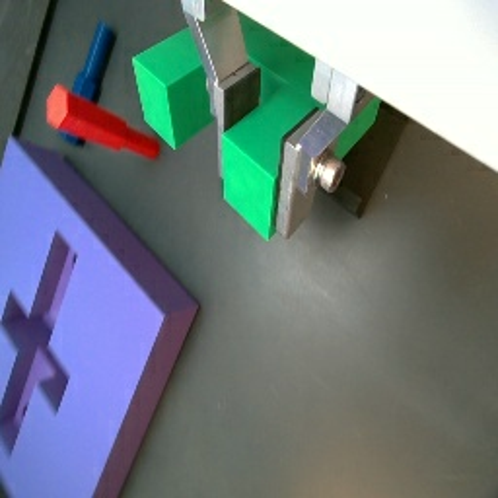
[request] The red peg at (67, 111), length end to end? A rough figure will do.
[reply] 10 centimetres.
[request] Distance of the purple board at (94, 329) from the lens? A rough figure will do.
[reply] 26 centimetres.
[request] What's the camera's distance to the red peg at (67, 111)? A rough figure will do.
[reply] 20 centimetres.
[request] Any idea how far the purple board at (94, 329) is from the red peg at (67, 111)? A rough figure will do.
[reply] 13 centimetres.
